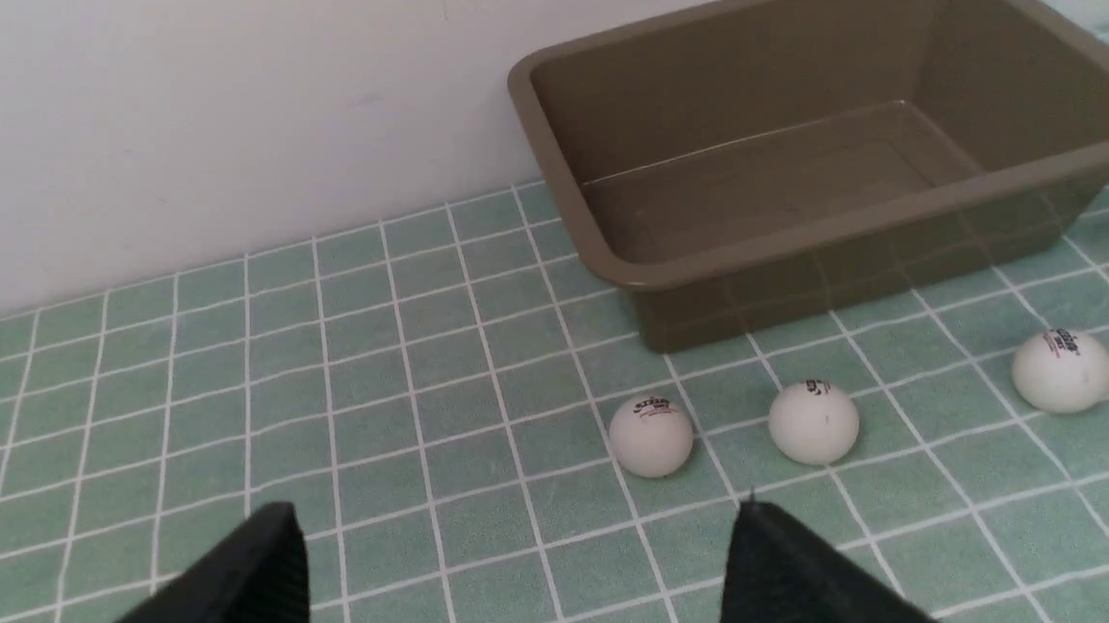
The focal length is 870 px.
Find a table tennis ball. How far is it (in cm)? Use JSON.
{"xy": [812, 418], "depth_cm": 40.0}
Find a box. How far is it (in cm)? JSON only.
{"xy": [816, 146], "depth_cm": 58.5}
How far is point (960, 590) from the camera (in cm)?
37.2
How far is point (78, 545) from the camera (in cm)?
46.0
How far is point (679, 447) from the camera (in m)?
0.411
